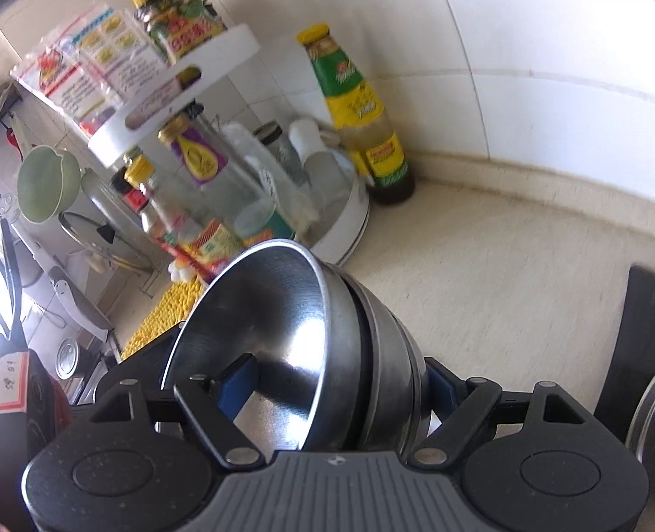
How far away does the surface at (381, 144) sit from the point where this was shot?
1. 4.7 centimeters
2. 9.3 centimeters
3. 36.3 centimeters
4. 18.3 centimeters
3
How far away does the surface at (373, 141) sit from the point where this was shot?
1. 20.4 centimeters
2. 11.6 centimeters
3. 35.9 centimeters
3
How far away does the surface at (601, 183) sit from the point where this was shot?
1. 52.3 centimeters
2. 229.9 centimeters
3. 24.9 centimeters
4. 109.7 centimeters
3
